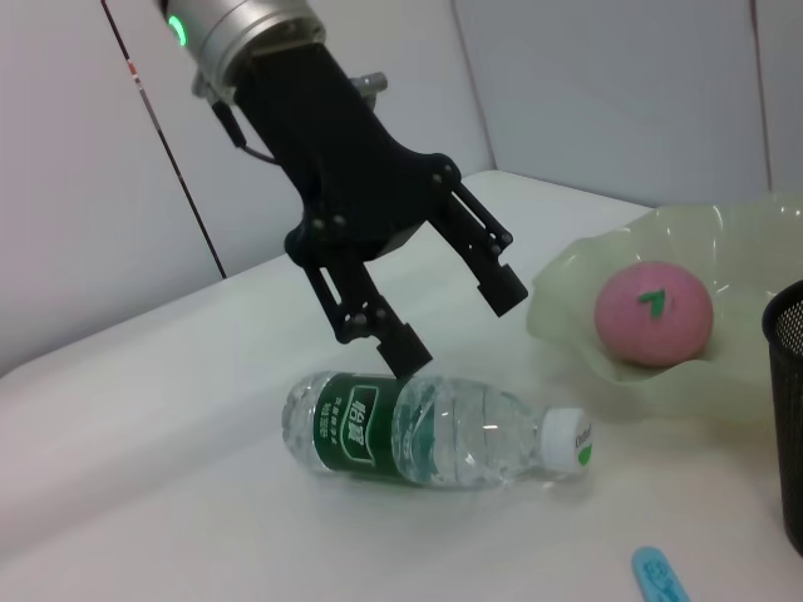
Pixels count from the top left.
- Looking at the picture, what's the actual width of the bottle?
(A) 5.8 cm (B) 11.1 cm
- A
- Say how far the bottle at [433, 432] is from the white cap at [567, 435].
(A) 7.1 cm (B) 3.4 cm
- A
- Measure the bottle for me, longest side.
(A) 17.8 cm (B) 9.6 cm (C) 33.2 cm
- A
- I want to know how far the bottle is from the camera.
(A) 18.2 cm (B) 87.9 cm (C) 40.0 cm (D) 8.3 cm
- C
